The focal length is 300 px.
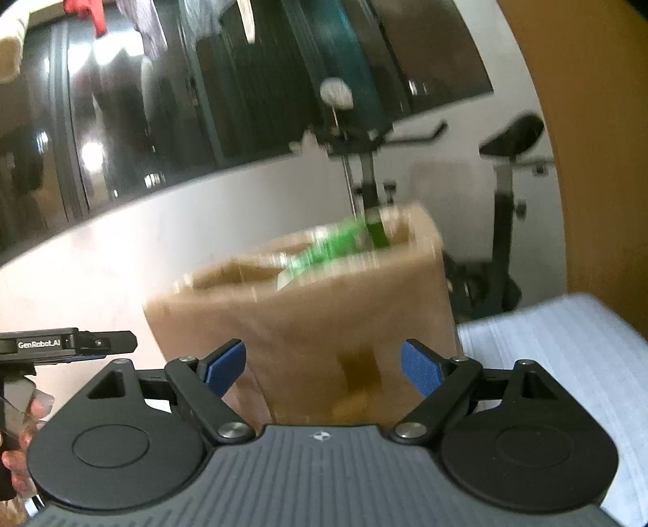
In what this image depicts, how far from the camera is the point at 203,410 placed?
0.206ft

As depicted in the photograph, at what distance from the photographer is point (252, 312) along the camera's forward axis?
22.6 cm

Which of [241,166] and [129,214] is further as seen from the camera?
[241,166]

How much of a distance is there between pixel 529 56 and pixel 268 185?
1.224 meters

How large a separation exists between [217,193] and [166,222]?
25.9cm

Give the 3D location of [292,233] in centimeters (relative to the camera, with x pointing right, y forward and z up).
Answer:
(-15.0, 146.5, 17.2)

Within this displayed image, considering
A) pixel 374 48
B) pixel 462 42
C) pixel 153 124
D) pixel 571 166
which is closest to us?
pixel 571 166

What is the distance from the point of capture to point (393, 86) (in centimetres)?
136.6

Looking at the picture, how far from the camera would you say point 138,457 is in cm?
4.1

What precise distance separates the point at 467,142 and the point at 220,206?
1081 mm

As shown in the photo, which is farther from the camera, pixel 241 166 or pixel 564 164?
pixel 241 166

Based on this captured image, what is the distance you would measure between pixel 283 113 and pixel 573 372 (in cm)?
174.2

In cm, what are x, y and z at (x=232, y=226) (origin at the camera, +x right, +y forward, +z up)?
(-39.9, 129.4, 18.5)

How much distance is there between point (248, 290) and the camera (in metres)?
0.226

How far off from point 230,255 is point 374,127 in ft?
3.426

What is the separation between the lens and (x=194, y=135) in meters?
1.319

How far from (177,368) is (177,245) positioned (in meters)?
1.209

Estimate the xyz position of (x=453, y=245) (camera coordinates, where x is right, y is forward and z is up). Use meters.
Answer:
(0.604, 1.332, 0.108)

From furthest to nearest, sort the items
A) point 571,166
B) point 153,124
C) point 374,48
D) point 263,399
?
1. point 374,48
2. point 153,124
3. point 571,166
4. point 263,399

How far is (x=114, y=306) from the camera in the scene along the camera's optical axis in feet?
3.220

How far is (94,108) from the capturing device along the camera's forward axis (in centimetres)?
101.1

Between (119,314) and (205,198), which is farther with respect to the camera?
(205,198)

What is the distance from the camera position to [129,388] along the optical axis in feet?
0.216
